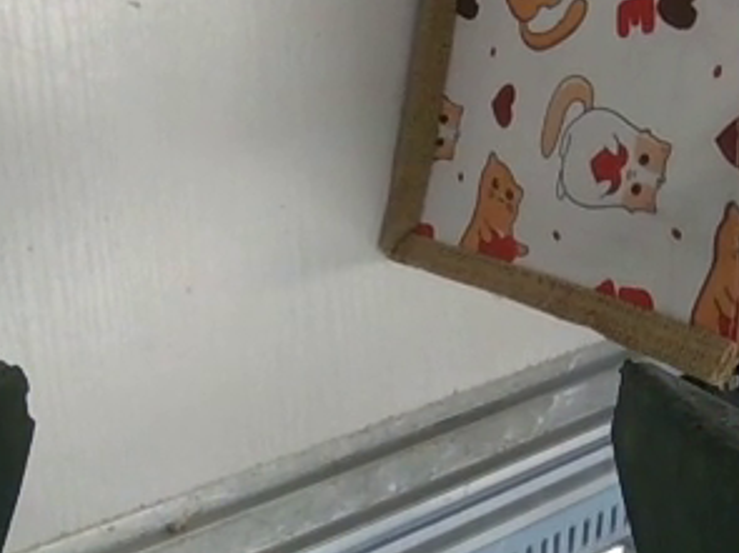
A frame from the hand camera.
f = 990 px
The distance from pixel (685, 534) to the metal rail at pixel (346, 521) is 326 millimetres.
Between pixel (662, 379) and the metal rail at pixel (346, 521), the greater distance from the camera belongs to the metal rail at pixel (346, 521).
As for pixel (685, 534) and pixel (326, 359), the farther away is pixel (326, 359).
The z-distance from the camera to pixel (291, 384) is 392 millimetres.
